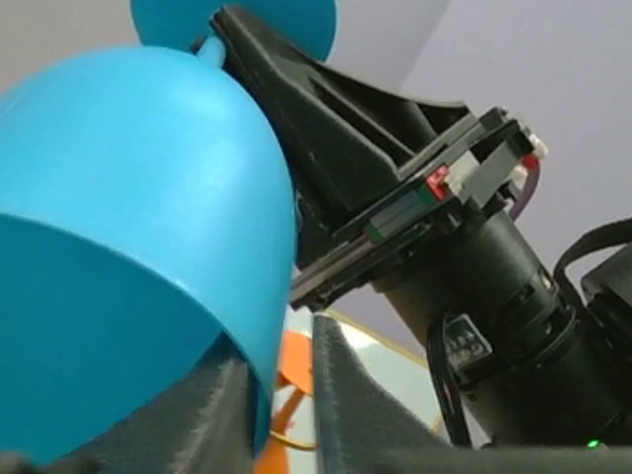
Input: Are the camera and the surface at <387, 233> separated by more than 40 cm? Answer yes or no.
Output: No.
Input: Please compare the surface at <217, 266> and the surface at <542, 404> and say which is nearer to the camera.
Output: surface at <217, 266>
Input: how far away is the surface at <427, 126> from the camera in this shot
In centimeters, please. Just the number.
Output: 27.7
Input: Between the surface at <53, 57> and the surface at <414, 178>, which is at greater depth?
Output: surface at <53, 57>
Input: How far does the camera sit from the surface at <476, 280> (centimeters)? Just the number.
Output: 25.4
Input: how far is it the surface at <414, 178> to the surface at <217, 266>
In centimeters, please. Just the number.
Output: 11.2
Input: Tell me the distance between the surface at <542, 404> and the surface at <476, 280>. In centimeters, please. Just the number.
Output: 5.2
